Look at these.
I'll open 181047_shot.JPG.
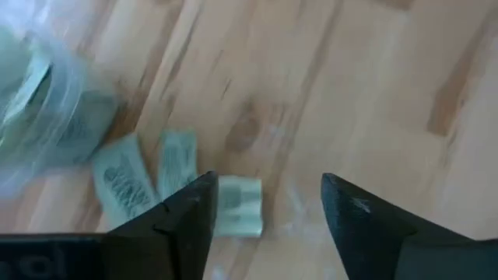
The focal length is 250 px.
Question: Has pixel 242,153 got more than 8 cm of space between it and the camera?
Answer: Yes.

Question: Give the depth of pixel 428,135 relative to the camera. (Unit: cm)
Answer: 14.9 cm.

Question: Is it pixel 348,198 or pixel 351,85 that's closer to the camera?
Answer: Pixel 348,198.

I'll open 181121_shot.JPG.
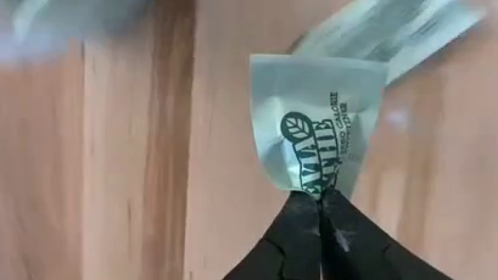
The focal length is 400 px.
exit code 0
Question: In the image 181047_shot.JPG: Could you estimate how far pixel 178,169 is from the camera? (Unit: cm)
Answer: 15.3 cm.

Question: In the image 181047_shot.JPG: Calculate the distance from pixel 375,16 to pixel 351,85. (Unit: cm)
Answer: 4.8 cm.

